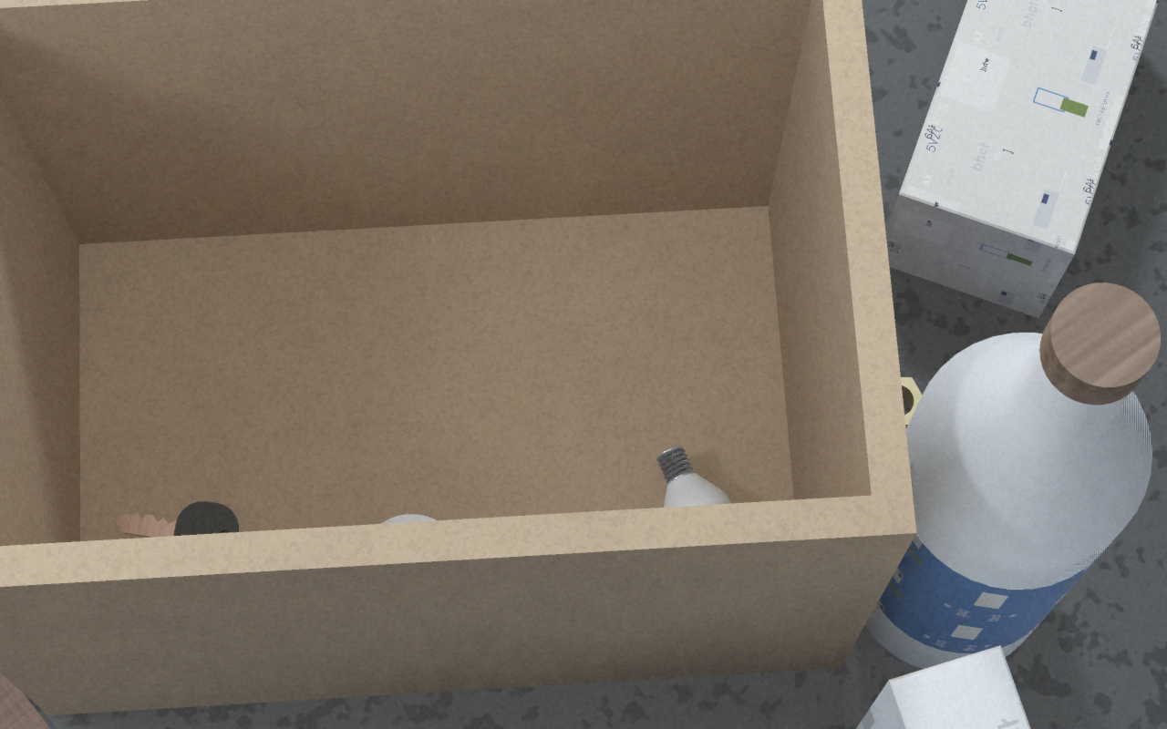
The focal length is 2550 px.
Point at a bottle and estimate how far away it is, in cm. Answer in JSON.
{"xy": [1020, 477], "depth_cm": 76.3}
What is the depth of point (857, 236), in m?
0.788
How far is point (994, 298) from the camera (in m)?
1.009
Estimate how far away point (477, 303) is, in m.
1.009
